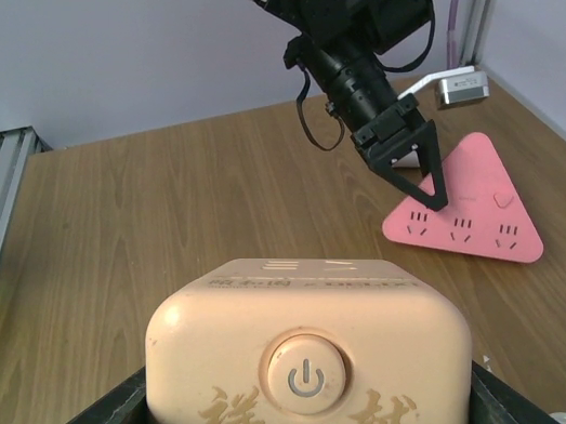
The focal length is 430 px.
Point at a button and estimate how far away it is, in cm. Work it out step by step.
Position in the image: (306, 375)
Opposite edges: (306, 335), (306, 414)
Span in the image = 414 - 335 = 79 px
Real span ≈ 1.3 cm
Distance from the camera = focal length × real span / span in the image = 430 × 1.3 / 79 = 7.1 cm
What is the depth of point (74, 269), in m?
0.451
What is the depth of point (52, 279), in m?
0.444
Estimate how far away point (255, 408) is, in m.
0.071
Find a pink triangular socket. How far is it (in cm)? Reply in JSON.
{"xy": [484, 222], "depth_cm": 40.6}
